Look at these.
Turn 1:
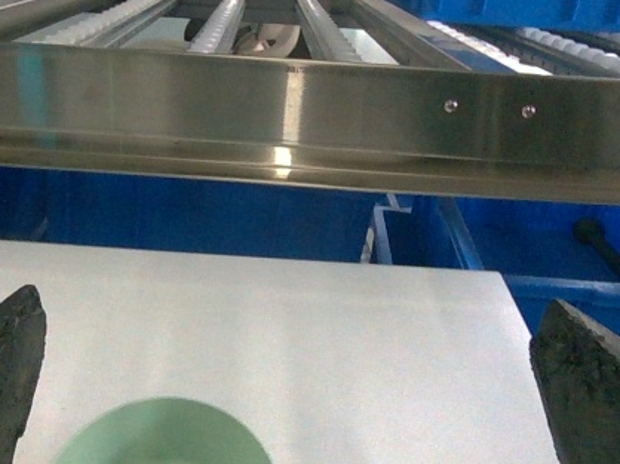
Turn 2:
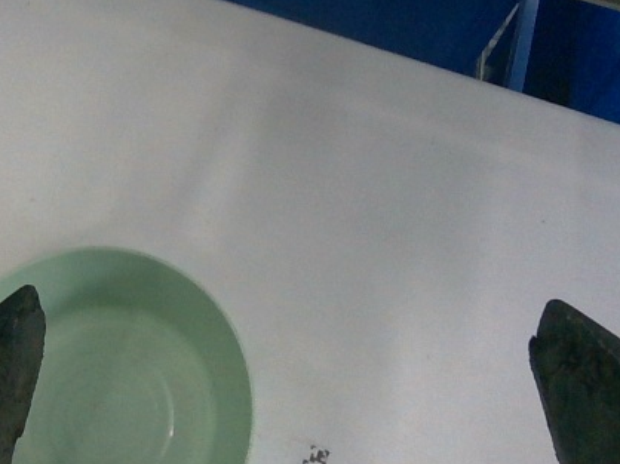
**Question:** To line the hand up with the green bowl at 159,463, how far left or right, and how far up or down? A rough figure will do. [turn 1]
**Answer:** 58 mm to the left and 254 mm down should do it.

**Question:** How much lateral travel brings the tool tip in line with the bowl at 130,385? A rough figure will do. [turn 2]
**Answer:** Should be 59 mm to the left.

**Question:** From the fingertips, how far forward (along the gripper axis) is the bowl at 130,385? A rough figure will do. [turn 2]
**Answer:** Close to 102 mm.

